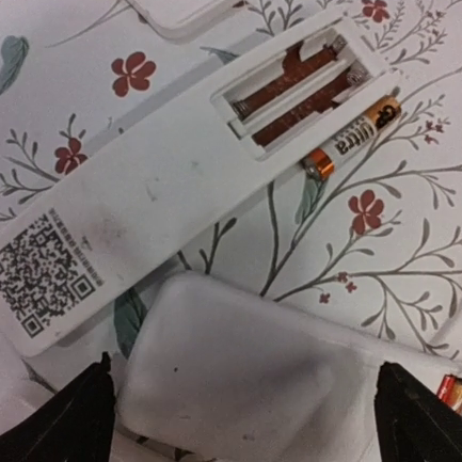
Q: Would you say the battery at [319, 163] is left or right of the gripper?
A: Looks like right.
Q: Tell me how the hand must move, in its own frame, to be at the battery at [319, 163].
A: It's 2.3 centimetres to the right, 4.9 centimetres up and 4.6 centimetres forward in the gripper's frame.
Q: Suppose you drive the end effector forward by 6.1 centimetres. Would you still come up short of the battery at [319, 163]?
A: no
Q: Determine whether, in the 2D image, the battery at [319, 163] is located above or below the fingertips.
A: The battery at [319, 163] appears above the fingertips in the 2D image.
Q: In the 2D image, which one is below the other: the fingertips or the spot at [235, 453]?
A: The spot at [235, 453] appears below the fingertips in the 2D image.
